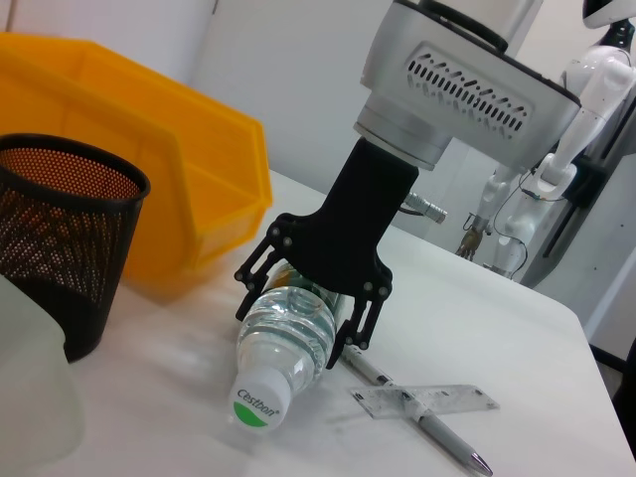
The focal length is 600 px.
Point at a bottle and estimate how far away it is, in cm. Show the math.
Pixel: (288, 333)
Edges: (240, 332), (316, 378)
Size in the image = √((316 − 240)² + (378 − 332)²) = 89 px
Actual size ≈ 5.5 cm
Distance from the camera = focal length × actual size ÷ size in the image = 600 × 5.5 ÷ 89 = 37.1 cm
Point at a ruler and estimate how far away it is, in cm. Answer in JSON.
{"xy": [427, 401], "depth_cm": 44.7}
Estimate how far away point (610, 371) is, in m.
2.691
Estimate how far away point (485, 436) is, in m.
0.437
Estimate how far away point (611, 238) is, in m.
1.891
